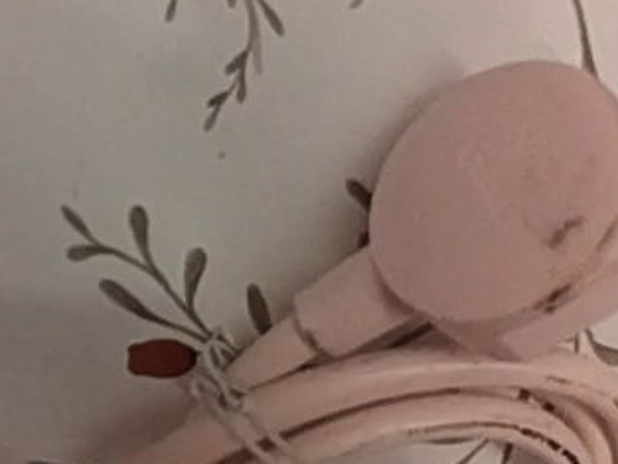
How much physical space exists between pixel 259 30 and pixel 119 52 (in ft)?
0.066

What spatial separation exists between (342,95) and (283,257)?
0.026m

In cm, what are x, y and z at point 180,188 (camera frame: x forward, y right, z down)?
(9.8, -1.9, -0.6)

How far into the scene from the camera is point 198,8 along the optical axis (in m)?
0.090

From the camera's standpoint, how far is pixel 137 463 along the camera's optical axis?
10.5 cm

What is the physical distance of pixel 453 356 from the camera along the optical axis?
9.5 centimetres

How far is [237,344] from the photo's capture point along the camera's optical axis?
0.349 feet

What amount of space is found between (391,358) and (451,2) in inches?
2.06

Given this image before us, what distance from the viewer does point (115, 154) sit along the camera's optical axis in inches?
3.74

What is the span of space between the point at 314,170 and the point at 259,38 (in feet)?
0.069

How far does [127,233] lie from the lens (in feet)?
0.324

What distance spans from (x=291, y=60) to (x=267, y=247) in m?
0.028

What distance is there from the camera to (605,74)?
10.0cm

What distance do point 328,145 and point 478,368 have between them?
3.9 cm

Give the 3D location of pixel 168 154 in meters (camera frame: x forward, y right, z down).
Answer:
(0.096, -0.020, -0.011)

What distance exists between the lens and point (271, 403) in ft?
0.319

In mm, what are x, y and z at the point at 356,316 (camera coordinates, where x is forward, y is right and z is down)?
(94, 7, 12)

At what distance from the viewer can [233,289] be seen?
10.3 cm
